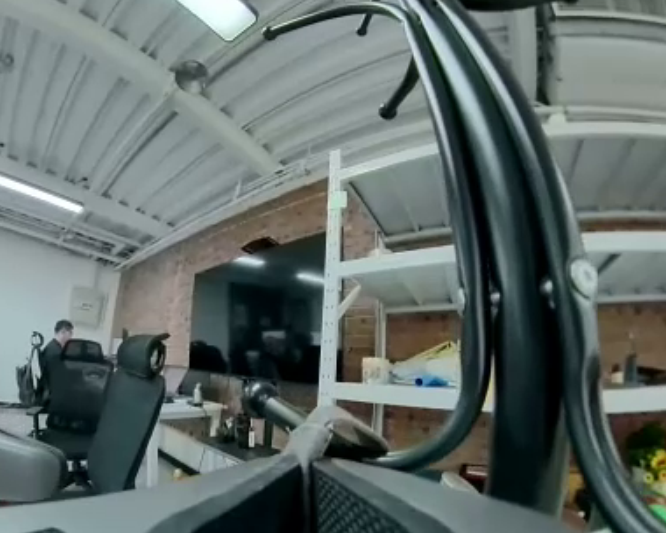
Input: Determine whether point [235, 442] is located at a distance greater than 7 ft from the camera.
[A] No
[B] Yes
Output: A
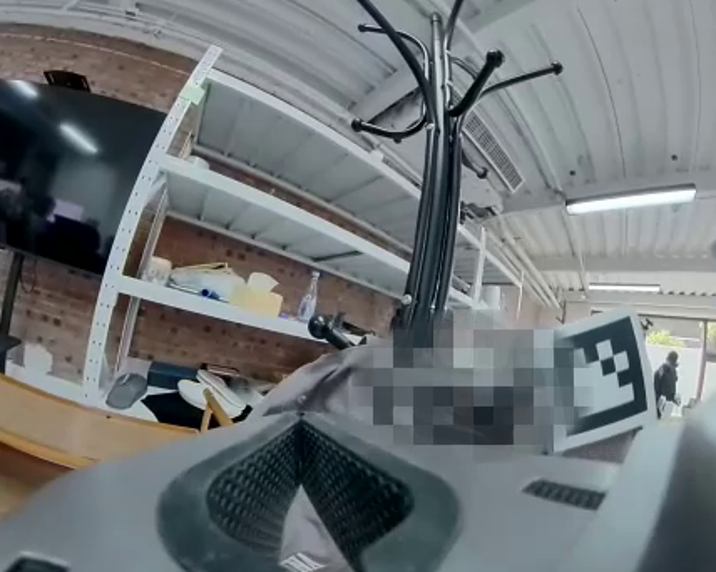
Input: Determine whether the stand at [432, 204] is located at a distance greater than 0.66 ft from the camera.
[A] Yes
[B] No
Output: A
